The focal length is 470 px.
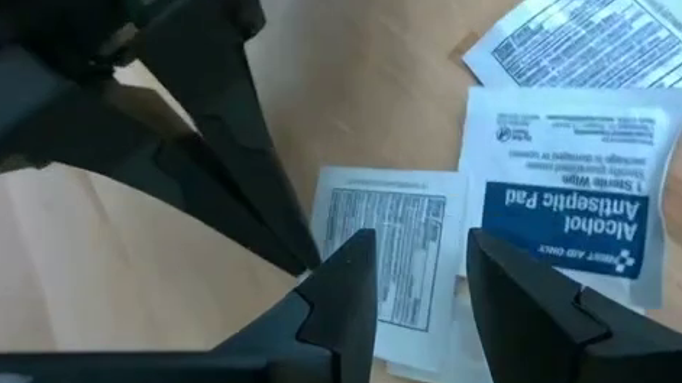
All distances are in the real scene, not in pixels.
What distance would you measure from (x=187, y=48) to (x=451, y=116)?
69mm

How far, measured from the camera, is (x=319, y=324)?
0.214ft

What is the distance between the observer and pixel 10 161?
0.342 ft

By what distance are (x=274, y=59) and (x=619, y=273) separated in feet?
0.420

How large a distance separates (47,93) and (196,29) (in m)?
0.032

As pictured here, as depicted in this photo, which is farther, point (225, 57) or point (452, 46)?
point (452, 46)

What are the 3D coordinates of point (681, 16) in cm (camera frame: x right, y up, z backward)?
(8.0, 4.1, -10.2)

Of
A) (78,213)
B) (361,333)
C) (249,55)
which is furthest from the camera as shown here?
(78,213)

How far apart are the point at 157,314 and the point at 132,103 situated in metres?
0.084

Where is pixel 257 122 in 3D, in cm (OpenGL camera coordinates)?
(-2.0, 1.7, -11.9)

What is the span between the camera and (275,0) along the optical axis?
17.6 cm

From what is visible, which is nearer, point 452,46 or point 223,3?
point 223,3

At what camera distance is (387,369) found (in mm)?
125

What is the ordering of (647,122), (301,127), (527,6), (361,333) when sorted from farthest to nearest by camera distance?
(301,127)
(527,6)
(647,122)
(361,333)

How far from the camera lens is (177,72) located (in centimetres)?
10.8

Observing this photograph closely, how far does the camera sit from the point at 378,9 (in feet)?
0.492

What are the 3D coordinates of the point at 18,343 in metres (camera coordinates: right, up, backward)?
(-0.134, -0.063, -0.212)

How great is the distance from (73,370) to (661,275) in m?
0.106

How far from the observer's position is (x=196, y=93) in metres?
0.112

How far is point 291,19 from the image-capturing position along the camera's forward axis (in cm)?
16.9

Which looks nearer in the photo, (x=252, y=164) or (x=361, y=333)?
(x=361, y=333)

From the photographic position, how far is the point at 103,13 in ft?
0.356

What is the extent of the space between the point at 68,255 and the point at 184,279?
7.0cm
